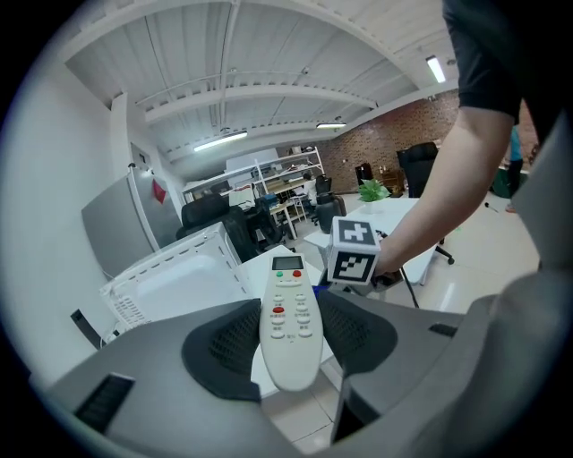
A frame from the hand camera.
- In the actual world, the white remote control at column 288, row 309 is how far from point column 262, row 128? (Unit: inches)
- around 166.1 in
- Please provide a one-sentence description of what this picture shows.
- A wide-angle view from a gripper shows a white remote control between its dark fingertips, with a person's arm, a cube bearing black-and-white markers, and a workspace with desks and chairs beyond.
- If I'm looking through this camera, how far away is the white remote control at column 288, row 309? (Unit: inches)
- around 3.4 in
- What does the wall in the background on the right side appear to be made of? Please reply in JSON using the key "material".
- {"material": "brick"}
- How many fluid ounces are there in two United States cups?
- Two United States cups contain 16 fluid ounces.
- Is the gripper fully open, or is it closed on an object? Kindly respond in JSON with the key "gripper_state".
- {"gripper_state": "closed on an object"}
